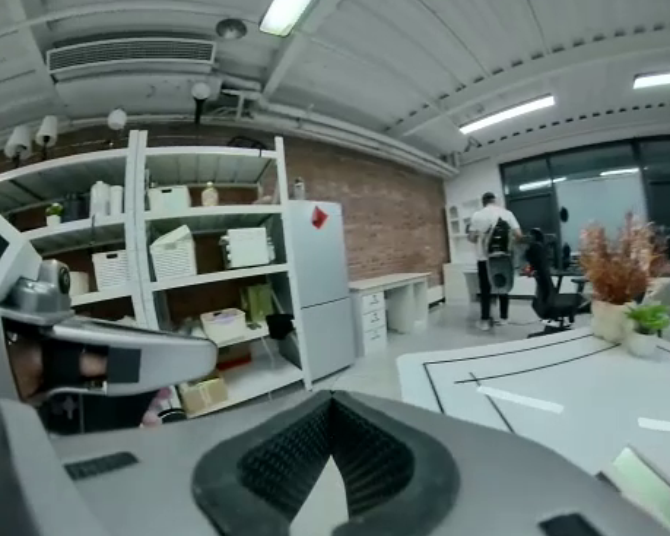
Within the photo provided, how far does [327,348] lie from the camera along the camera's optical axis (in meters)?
1.76

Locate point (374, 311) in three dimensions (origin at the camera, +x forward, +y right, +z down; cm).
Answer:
(219.9, 40.5, 44.6)

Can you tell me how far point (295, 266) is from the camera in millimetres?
1637

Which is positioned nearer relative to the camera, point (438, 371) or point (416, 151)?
point (438, 371)

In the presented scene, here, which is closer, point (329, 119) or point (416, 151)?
point (329, 119)

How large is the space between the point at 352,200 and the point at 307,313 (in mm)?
1742

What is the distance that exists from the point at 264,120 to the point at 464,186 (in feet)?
12.26

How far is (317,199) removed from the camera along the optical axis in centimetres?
252.1

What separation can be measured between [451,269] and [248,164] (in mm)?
3553

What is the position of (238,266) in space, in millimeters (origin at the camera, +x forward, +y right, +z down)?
(1417, -650, -16)

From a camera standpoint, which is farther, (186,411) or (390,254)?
(390,254)

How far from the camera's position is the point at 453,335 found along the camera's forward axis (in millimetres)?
2309

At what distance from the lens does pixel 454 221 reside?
12.842 feet

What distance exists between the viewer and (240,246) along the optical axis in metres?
1.42

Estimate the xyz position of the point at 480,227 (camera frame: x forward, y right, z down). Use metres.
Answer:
(2.290, 1.694, -0.499)

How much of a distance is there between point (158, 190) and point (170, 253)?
412 mm

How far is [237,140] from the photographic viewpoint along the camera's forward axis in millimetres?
1407

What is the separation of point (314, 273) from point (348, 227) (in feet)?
4.03

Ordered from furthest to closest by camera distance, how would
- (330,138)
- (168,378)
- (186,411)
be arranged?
(330,138) > (186,411) > (168,378)

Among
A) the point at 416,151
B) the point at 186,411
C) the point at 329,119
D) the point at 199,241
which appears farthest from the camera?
the point at 416,151

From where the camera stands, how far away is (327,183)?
2.61 meters

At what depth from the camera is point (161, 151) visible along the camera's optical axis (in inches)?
43.99

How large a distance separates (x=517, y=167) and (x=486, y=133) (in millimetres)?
893
